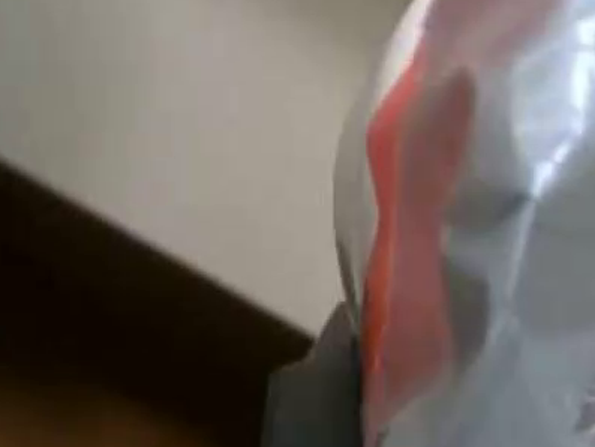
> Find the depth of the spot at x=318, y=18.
302 millimeters.
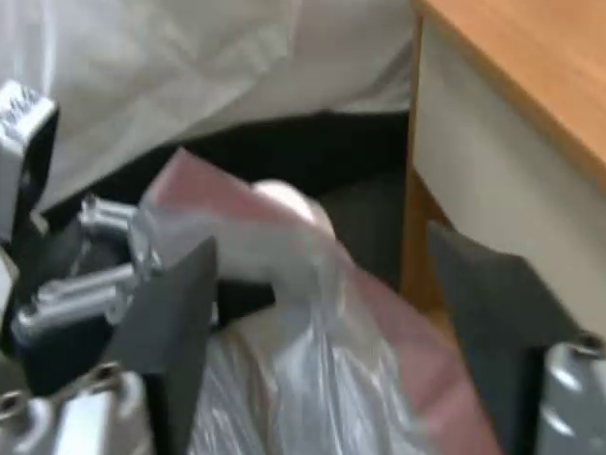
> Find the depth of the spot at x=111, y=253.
236 millimeters.
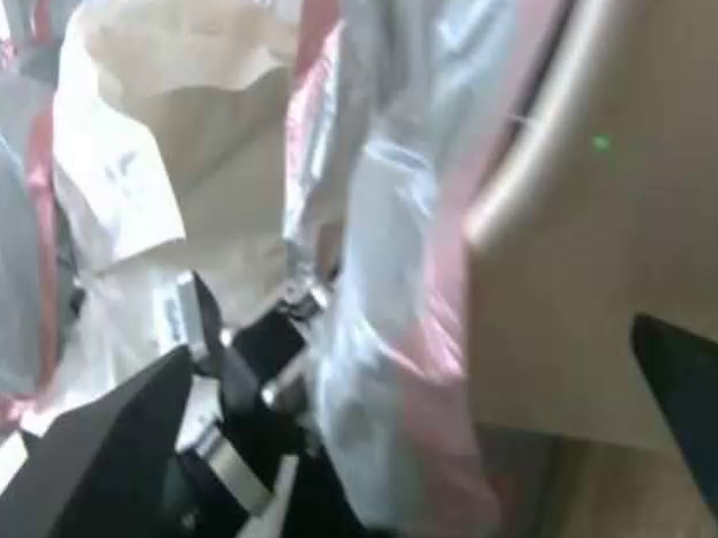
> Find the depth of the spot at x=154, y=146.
374 millimeters.
